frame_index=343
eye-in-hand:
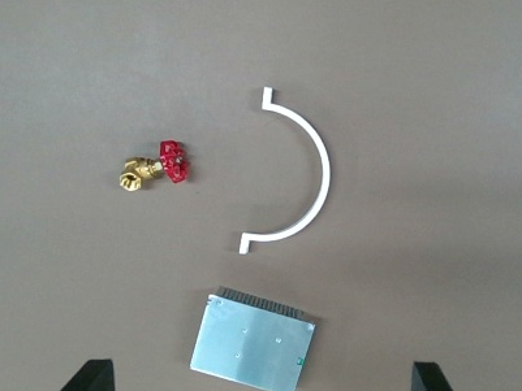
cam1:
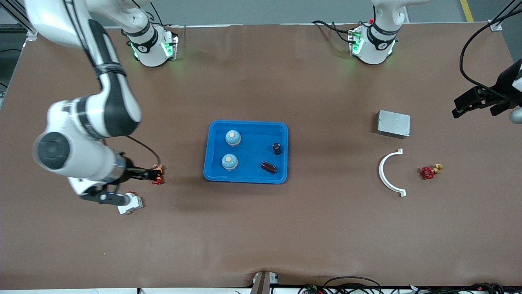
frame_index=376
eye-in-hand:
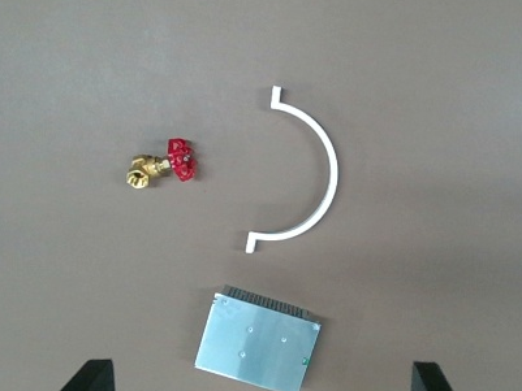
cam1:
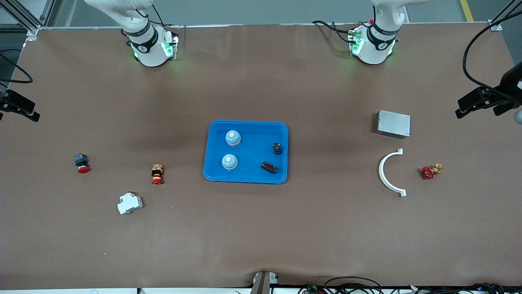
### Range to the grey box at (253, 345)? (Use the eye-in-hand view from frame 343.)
Maybe 60.3 centimeters.

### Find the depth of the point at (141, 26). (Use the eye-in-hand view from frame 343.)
Approximately 60.2 centimeters.

